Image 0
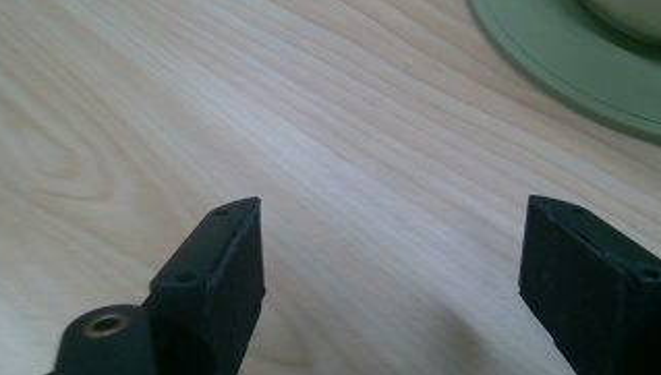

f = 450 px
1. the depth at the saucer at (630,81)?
Its depth is about 15.8 centimeters.
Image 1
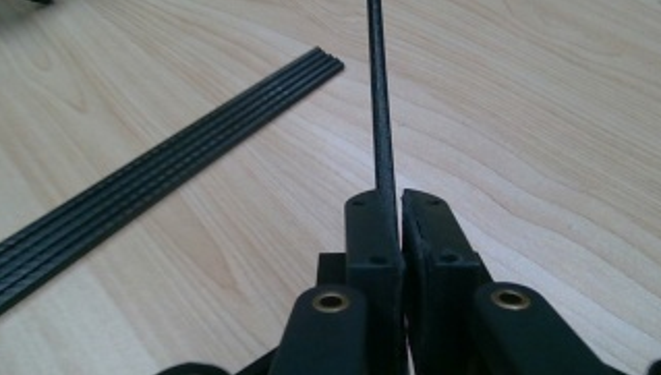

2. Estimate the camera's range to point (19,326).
Close to 18.3 centimeters.
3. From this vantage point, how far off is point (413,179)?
It's 20.7 centimeters away.
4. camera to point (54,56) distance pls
27.9 centimeters or so.
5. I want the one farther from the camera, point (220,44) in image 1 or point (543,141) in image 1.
That would be point (220,44) in image 1.
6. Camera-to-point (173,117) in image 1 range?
About 24.3 centimeters.
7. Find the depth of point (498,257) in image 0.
Point (498,257) in image 0 sits about 12.5 centimeters away.
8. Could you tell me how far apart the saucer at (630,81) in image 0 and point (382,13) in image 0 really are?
About 9.6 centimeters, straight-line.
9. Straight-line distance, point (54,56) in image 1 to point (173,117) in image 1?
About 9.9 centimeters.
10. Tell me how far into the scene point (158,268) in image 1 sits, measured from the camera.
It's about 19.2 centimeters away.
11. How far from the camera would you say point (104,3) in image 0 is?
Roughly 17.3 centimeters.
